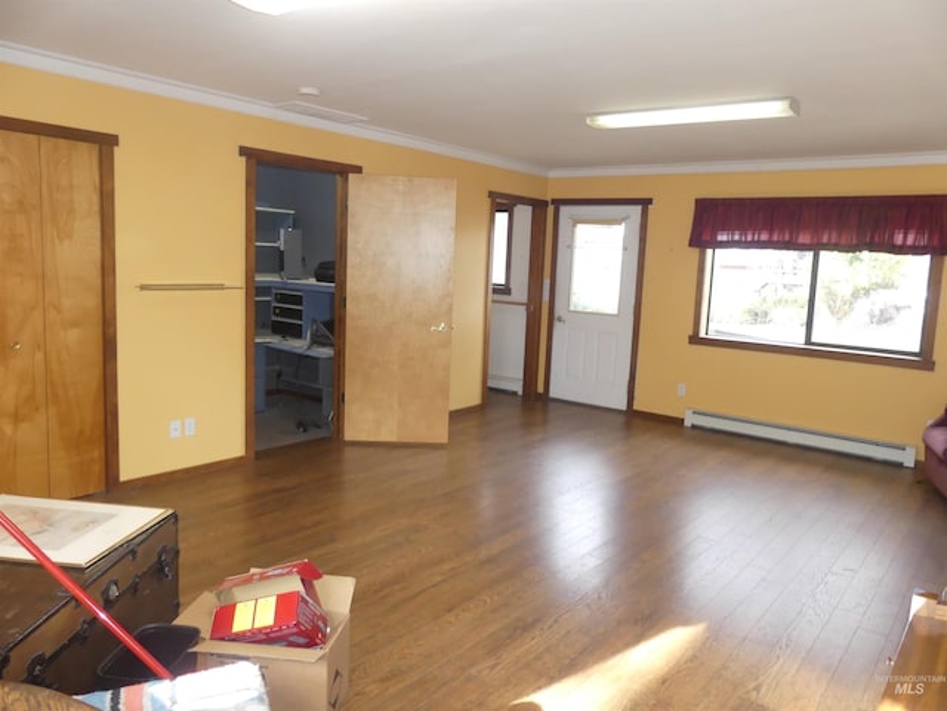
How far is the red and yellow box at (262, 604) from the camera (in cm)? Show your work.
Edges: (209, 629), (329, 629)
Real span: about 32.7 cm
Span in the image = 329 - 209 = 120 px
Focal length: about 700 px
Depth = focal length * real span / span in the image = 700 * 32.7 / 120 = 190.8 cm
